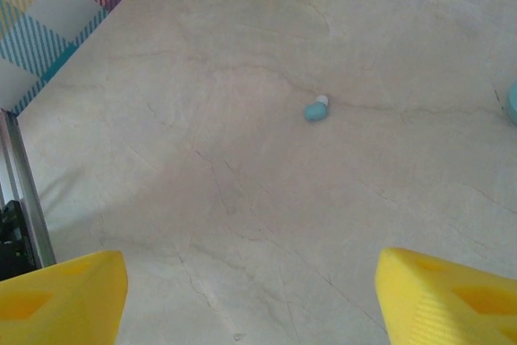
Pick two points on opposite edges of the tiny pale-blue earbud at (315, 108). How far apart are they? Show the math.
True span: about 2.1 cm
Opposite edges: (305, 108), (328, 108)
Apparent span = 328 - 305 = 23 px
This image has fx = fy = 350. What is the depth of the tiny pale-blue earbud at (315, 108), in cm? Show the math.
Distance from the camera = focal length * true span / apparent span = 350 * 2.1 / 23 = 32.0 cm
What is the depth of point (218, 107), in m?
0.396
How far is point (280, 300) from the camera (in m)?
0.289
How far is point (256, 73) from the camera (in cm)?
38.7
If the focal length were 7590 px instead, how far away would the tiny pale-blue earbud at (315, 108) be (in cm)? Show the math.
Distance from the camera = focal length * true span / apparent span = 7590 * 2.1 / 23 = 693.0 cm
